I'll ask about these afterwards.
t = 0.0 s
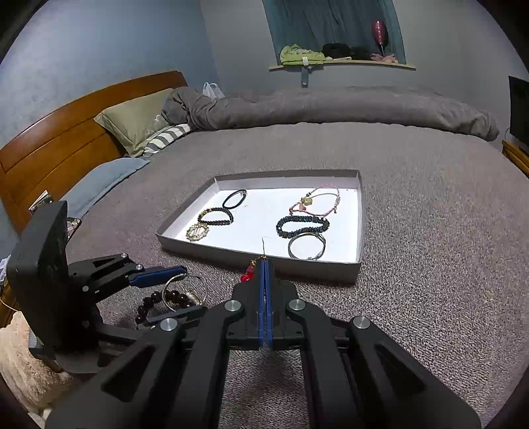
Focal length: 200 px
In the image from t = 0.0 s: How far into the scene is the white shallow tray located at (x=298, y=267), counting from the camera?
Roughly 19.5 cm from the viewpoint.
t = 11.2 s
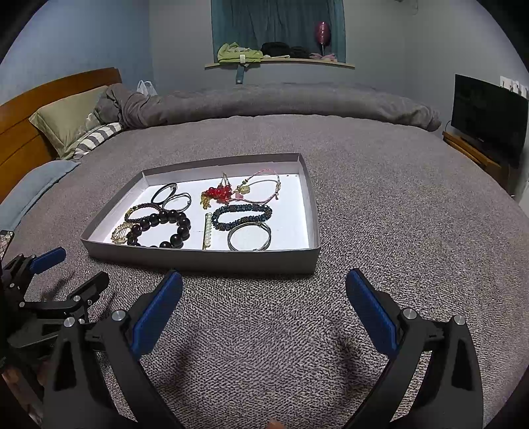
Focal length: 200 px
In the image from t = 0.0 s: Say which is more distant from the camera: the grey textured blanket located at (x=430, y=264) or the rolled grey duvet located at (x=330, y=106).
The rolled grey duvet lies farther out.
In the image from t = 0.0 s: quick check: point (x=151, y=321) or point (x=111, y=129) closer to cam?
Point (x=151, y=321) is nearer the lens.
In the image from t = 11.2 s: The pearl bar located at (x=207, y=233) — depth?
I'd estimate 22.6 cm.
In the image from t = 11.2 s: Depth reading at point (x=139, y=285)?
Somewhere near 16.9 cm.
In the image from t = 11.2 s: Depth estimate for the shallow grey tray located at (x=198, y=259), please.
Roughly 16.7 cm from the viewpoint.
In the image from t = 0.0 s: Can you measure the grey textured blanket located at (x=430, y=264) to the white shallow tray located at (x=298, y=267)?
Close to 15.6 cm.
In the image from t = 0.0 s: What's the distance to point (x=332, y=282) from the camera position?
It's 19.4 cm away.
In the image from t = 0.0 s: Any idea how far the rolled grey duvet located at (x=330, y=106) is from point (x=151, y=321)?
82.7 cm or so.
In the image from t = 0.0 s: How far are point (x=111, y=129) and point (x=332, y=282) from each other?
~134.6 cm
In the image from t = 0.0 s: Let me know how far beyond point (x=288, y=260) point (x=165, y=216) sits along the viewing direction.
Roughly 19.7 cm farther from the camera.
